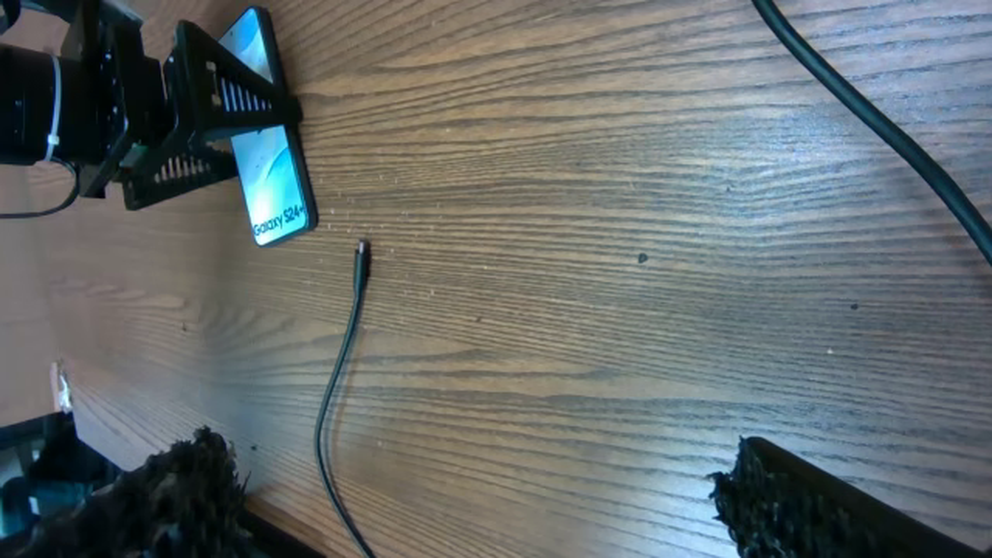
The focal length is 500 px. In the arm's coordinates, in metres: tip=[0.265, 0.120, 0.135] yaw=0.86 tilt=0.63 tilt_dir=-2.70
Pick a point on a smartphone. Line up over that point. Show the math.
Smartphone: at (276, 191)
Where the gripper would land: (685, 305)
Offset right in the picture ≈ -0.283 m
Offset up in the picture ≈ 0.045 m
Picture right, in the arm's axes = (cos(yaw), sin(yaw)) = (cos(0.86), sin(0.86)) = (0.652, 0.758)
Picture up, in the arm's axes = (-sin(yaw), cos(yaw)) = (-0.758, 0.652)
Move = offset right × picture right + offset up × picture up = -0.283 × (0.652, 0.758) + 0.045 × (-0.758, 0.652) = (-0.219, -0.185) m
New position = tip + move = (0.265, 0.120) + (-0.219, -0.185) = (0.046, -0.065) m
Length of the move = √((-0.219)² + (-0.185)²) = 0.287 m
Lined up already (within 0.02 m)? 0.287 ≥ 0.02, so no
